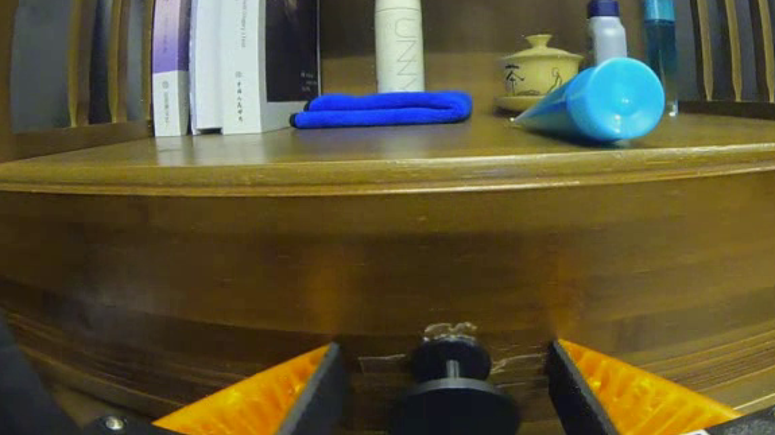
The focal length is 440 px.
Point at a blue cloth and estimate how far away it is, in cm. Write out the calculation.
Location: (390, 108)
Endpoints: (299, 112), (471, 105)
Apparent size = sqrt((471 - 299)**2 + (112 - 105)**2) = 172 px
Real size ~ 13.4 cm
Depth = focal length * real size / apparent size = 440 * 13.4 / 172 = 34.3 cm
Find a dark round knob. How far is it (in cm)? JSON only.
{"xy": [456, 414], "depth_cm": 10.9}
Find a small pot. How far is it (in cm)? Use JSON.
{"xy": [539, 68], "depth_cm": 35.8}
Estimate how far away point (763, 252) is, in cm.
13.4
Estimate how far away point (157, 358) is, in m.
0.144
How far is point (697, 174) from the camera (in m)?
0.130
